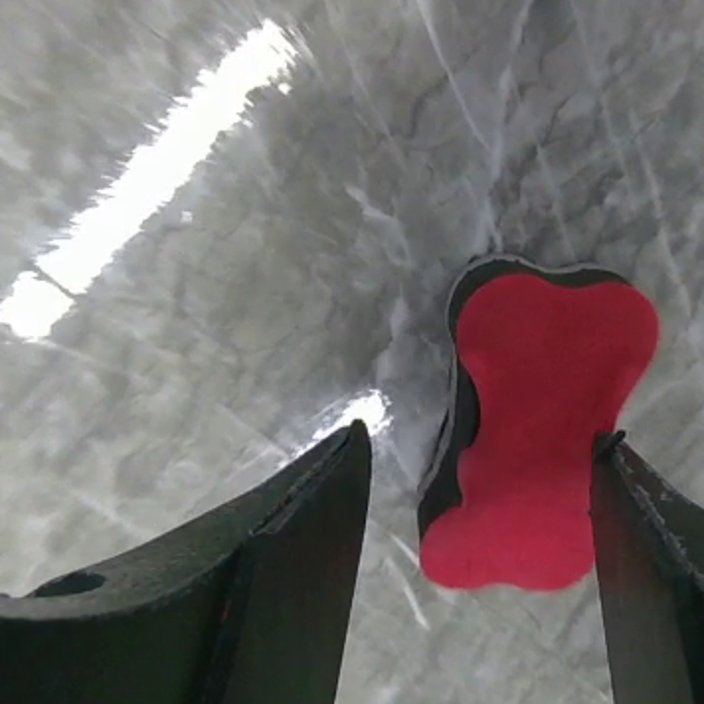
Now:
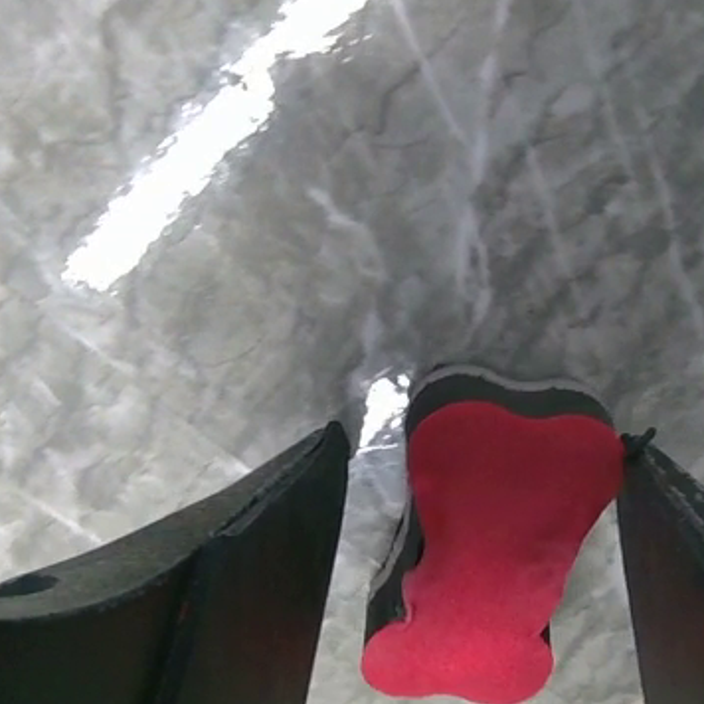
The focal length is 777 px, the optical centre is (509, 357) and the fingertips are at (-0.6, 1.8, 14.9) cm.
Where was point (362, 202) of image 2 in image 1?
[394, 198]
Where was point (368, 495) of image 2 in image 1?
[392, 471]
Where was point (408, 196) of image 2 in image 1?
[434, 192]
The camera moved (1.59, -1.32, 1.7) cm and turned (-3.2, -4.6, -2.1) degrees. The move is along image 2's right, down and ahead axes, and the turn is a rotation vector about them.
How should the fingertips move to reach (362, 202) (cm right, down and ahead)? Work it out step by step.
Same point in image 1: (394, 198)
Lens distortion: small
With the camera's turn undone = (394, 198) rotated by (3.2, 4.6, 2.1) degrees = (463, 151)
Parallax in x = 463 − 362 = 101 px
Pixels from centre = 463 − 509 = -46 px
Depth = (focal length × move right − pixels from centre × move ahead) ÷ parallax = (777 × 1.59 − (-46) × 1.7) ÷ 101 = (1235.43 − (-78.2)) ÷ 101 = 1313.63 ÷ 101 = 13.0 cm
Right of the camera = (x − centre x) × depth ÷ focal length = (362 − 509) × 13.0 ÷ 777 = -2.5 cm
Down from the camera = (y − centre y) × depth ÷ focal length = (202 − 357) × 13.0 ÷ 777 = -2.6 cm
Offset = (right, down, depth) − fingertips = (-2.5, -2.6, 13.0) − (-0.6, 1.8, 14.9) = (-1.9, -4.4, -1.9) cm
Between the fingers? no
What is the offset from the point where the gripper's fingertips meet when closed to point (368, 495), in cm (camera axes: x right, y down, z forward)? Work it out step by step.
Same point in image 1: (392, 471)
Lens distortion: small
With the camera's turn undone = (392, 471) rotated by (3.2, 4.6, 2.1) degrees = (452, 423)
Parallax in x = 452 − 368 = 84 px
Pixels from centre = 452 − 509 = -57 px
Depth = (focal length × move right − pixels from centre × move ahead) ÷ parallax = (777 × 1.59 − (-57) × 1.7) ÷ 84 = (1235.43 − (-96.9)) ÷ 84 = 1332.33 ÷ 84 = 15.9 cm
Right of the camera = (x − centre x) × depth ÷ focal length = (368 − 509) × 15.9 ÷ 777 = -2.9 cm
Down from the camera = (y − centre y) × depth ÷ focal length = (495 − 357) × 15.9 ÷ 777 = 2.8 cm
Offset = (right, down, depth) − fingertips = (-2.9, 2.8, 15.9) − (-0.6, 1.8, 14.9) = (-2.3, 1.0, 1.0) cm
Between the fingers? maybe
